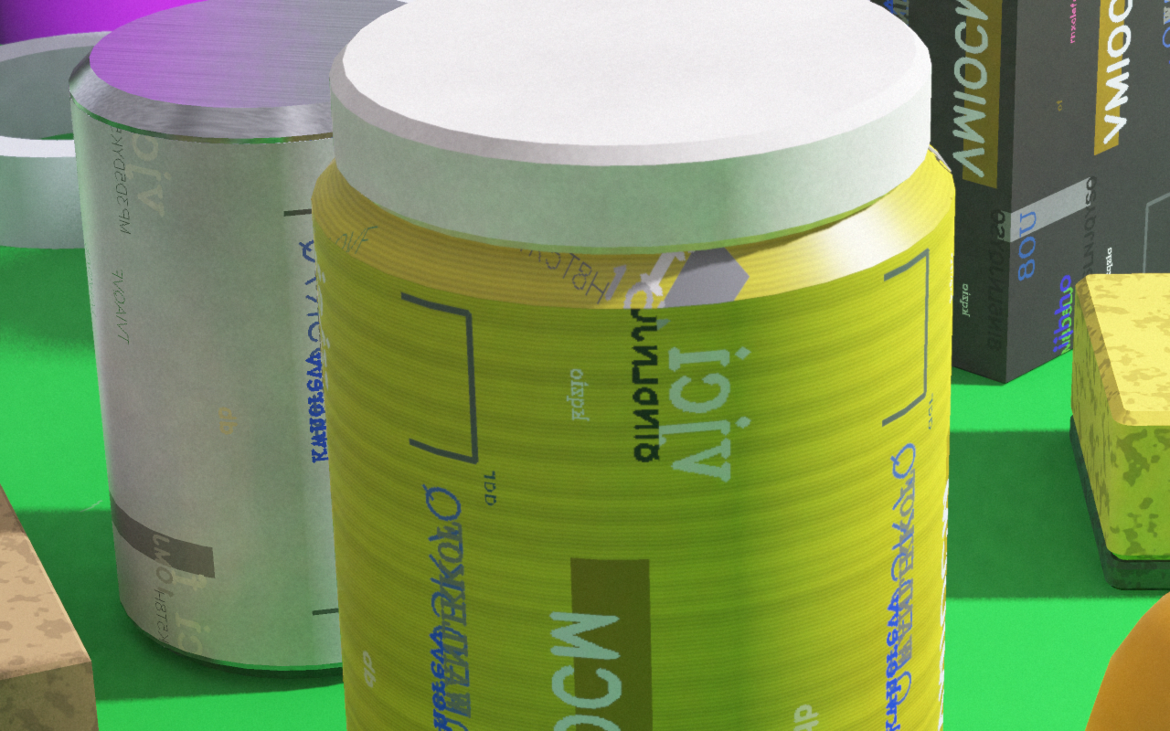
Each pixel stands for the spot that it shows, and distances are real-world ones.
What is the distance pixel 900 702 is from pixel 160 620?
0.586 ft

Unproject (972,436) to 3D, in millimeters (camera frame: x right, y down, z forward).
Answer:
(81, 15, 651)

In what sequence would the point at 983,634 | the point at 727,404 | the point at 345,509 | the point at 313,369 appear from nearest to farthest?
the point at 727,404 < the point at 345,509 < the point at 313,369 < the point at 983,634

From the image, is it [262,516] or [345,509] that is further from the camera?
[262,516]

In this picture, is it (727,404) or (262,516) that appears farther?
(262,516)

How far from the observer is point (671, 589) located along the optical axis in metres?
0.408

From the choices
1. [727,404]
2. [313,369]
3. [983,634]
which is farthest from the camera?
[983,634]

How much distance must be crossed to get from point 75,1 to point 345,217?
511 mm

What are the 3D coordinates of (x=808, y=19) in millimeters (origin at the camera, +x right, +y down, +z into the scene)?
(31, -49, 434)

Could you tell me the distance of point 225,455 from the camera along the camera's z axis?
1.781ft

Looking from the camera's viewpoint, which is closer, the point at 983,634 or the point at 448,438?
the point at 448,438

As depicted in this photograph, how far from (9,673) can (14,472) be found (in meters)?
0.154

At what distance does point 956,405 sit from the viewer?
665 millimetres

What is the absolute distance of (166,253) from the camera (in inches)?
20.89

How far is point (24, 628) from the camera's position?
51.1 cm

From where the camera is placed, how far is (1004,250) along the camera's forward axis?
0.661m

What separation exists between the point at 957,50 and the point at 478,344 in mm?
278

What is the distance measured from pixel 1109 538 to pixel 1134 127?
0.133m

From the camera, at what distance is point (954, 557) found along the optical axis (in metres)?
0.601

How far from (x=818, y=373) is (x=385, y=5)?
0.193 meters

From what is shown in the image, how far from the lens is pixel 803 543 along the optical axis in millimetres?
412

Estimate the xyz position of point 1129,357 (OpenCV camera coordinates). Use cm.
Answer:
(10.5, -0.1, 59.5)

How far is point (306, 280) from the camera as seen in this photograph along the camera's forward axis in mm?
529
